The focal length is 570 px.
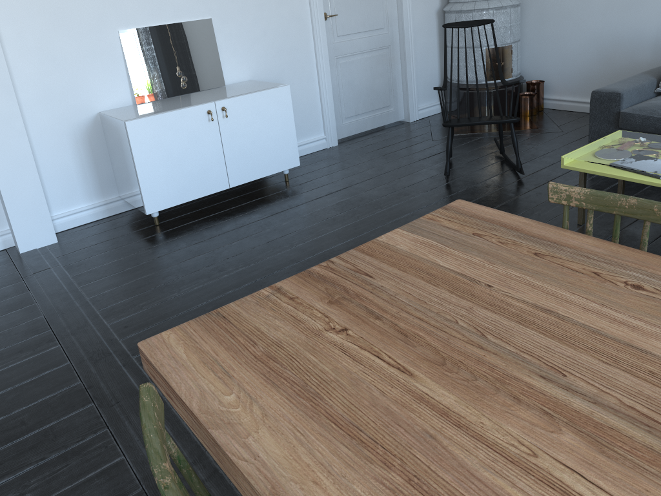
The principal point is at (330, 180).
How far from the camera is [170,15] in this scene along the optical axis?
404cm

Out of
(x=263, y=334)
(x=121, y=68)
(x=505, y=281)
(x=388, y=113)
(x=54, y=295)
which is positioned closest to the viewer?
(x=263, y=334)

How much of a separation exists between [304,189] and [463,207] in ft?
8.25

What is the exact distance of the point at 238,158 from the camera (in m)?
3.96

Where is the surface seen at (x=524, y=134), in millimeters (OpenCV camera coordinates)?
(1653, -388, 4844)

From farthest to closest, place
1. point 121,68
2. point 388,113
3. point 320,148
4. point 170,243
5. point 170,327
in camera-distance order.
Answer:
point 388,113, point 320,148, point 121,68, point 170,243, point 170,327

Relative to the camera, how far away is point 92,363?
7.75 feet

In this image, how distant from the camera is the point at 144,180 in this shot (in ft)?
11.7

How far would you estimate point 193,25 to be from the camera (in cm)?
414

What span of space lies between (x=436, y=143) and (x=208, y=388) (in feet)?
13.3

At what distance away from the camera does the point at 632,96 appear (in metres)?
3.94

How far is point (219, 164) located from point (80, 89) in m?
1.03

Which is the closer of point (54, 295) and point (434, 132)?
point (54, 295)

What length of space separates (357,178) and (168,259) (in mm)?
1566

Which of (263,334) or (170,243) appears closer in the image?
(263,334)

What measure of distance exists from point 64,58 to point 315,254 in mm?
2102

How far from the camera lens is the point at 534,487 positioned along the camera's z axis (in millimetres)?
763

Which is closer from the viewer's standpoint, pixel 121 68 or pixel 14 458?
pixel 14 458

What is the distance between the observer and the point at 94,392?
2.19 m

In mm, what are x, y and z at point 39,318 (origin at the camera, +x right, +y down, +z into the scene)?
(-1418, 675, 2772)

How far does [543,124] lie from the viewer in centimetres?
506

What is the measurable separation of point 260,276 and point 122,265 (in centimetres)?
88

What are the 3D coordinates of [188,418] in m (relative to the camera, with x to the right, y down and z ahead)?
(-0.25, 0.42, 1.01)
